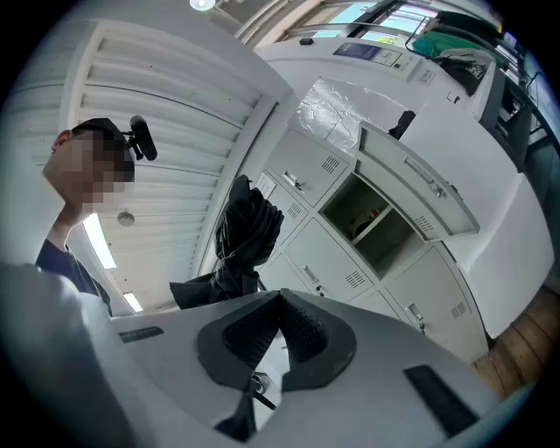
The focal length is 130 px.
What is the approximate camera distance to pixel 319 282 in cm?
61.5

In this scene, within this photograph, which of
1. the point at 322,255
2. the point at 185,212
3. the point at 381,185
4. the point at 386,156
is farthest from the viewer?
the point at 185,212

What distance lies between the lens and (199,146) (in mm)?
1281

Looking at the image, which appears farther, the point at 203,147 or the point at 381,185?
the point at 203,147

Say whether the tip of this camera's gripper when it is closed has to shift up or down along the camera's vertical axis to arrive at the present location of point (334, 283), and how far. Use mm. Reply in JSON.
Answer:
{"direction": "down", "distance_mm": 234}

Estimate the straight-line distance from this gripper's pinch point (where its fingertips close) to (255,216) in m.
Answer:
0.084

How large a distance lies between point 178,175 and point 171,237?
113.9cm

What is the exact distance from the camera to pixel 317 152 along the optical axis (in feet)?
1.934

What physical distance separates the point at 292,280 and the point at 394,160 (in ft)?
2.326

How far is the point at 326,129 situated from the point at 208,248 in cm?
253.5

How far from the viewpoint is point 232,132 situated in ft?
4.574

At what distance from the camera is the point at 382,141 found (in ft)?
0.876

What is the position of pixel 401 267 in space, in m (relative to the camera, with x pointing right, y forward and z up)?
(0.471, 0.397, -0.173)

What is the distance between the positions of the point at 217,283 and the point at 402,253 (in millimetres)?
722

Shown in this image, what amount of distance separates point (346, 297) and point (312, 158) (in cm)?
68.4

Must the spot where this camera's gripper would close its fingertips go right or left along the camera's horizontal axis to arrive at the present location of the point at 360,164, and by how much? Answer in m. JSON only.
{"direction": "right", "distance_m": 0.310}

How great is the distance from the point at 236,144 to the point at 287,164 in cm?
123.0

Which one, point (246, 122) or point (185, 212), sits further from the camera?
point (185, 212)

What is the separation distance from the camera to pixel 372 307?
1.500ft

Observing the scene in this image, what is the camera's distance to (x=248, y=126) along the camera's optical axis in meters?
1.378

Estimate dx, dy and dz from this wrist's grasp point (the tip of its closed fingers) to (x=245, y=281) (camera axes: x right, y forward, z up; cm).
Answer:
(-3.8, 5.0, -2.1)

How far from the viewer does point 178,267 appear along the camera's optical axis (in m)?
2.438

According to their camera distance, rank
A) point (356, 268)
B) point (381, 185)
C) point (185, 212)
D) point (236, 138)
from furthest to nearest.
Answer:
point (185, 212) > point (236, 138) > point (356, 268) > point (381, 185)

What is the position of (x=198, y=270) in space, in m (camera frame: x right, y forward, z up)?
(-1.882, 2.627, -1.082)

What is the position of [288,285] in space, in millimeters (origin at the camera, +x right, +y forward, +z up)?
(43, 735, -368)

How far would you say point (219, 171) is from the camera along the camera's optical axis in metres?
1.696
